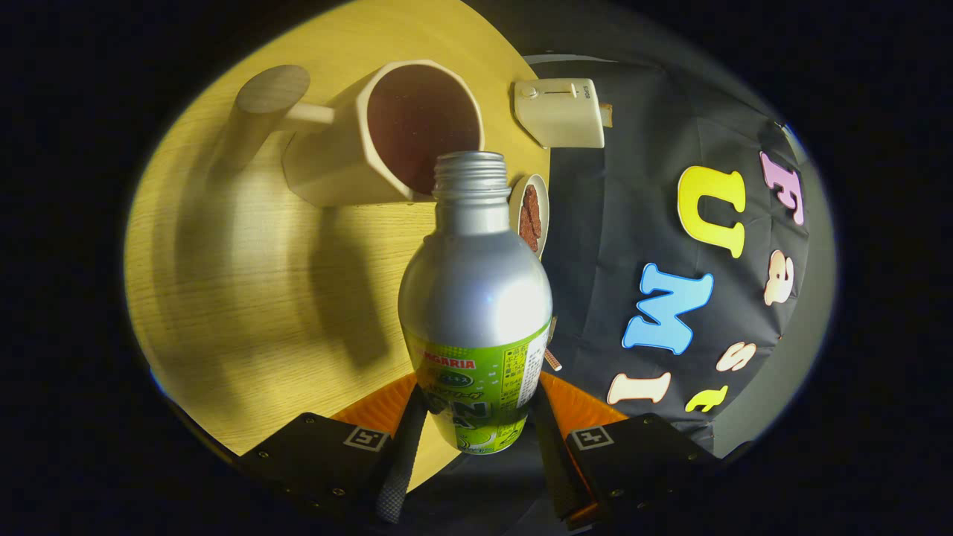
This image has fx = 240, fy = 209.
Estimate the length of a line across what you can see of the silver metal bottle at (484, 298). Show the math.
Real size ≈ 5.7 cm
Edges: (403, 322), (548, 281)
Size in pixels = √((548 − 403)² + (322 − 281)²) = 151 px
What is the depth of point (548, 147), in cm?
53.3
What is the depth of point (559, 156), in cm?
67.9
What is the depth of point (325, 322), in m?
0.194
